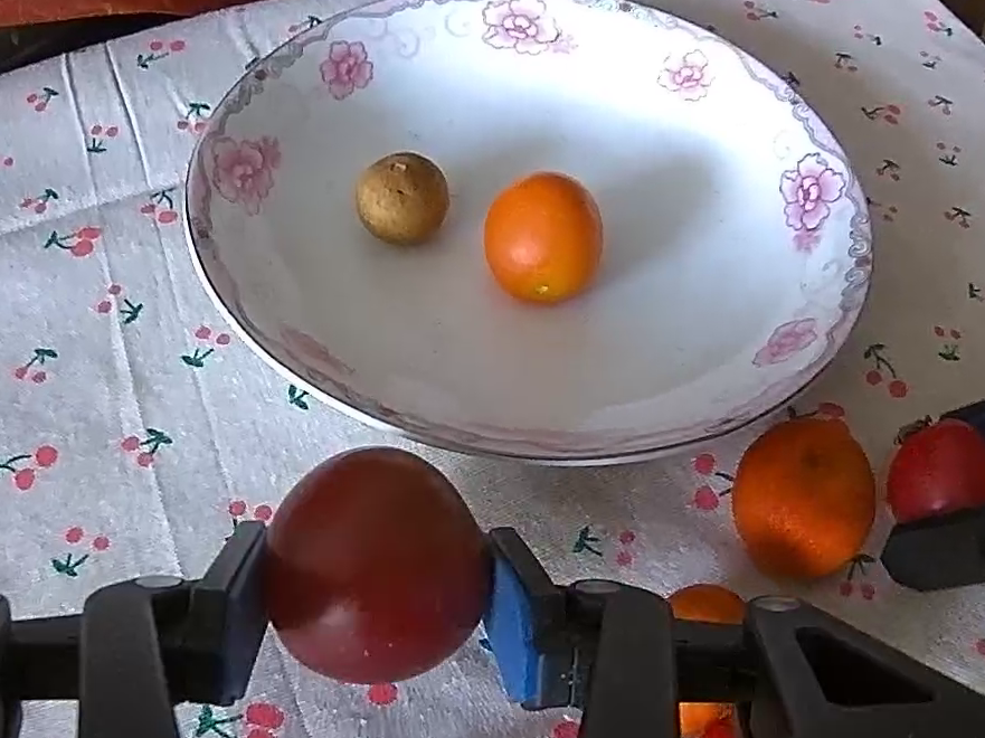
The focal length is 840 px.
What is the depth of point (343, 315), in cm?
21.0
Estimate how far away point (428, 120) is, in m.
0.261
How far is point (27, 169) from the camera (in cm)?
26.4
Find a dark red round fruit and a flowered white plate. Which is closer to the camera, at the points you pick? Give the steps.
Dark red round fruit: at (372, 582), depth ≈ 13.0 cm
Flowered white plate: at (596, 358), depth ≈ 20.4 cm
Compare the depths: 13.0 < 20.4
Closer: dark red round fruit
